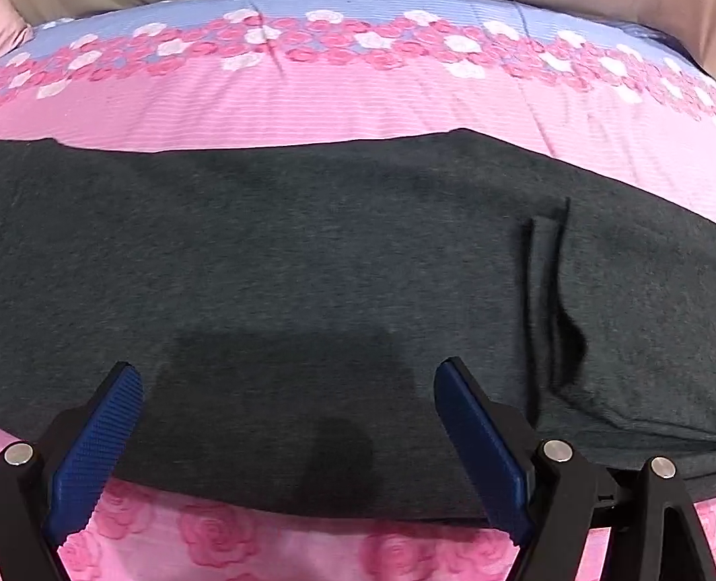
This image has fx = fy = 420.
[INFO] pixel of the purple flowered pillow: Can't see any purple flowered pillow
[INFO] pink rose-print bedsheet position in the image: (287, 99)
